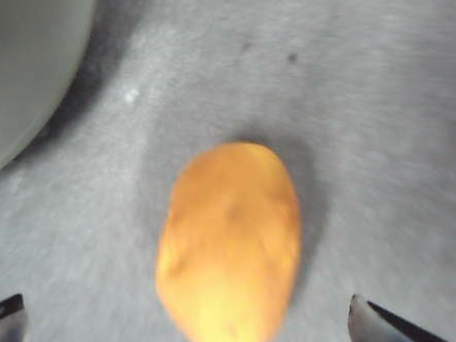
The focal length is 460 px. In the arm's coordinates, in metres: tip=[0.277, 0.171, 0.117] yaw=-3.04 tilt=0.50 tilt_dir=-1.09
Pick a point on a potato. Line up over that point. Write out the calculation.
Potato: pixel (229, 250)
Spot straight below the gripper: (213, 294)
Gap right in the image ≈ 0.006 m
Gap up in the image ≈ 0.018 m
Image right, in the arm's axes = (cos(yaw), sin(yaw)) = (cos(-3.04), sin(-3.04)) = (-0.995, -0.101)
Image up, in the arm's axes = (-sin(yaw), cos(yaw)) = (0.101, -0.995)
Move = gap right × image right + gap up × image up = 0.006 × (-0.995, -0.101) + 0.018 × (0.101, -0.995) = (-0.004, -0.019) m
New position = tip + move = (0.277, 0.171) + (-0.004, -0.019) = (0.273, 0.152) m
Length of the move = √((-0.004)² + (-0.019)²) = 0.019 m
Lined up already (within 0.02 m)? 0.019 < 0.02, so yes
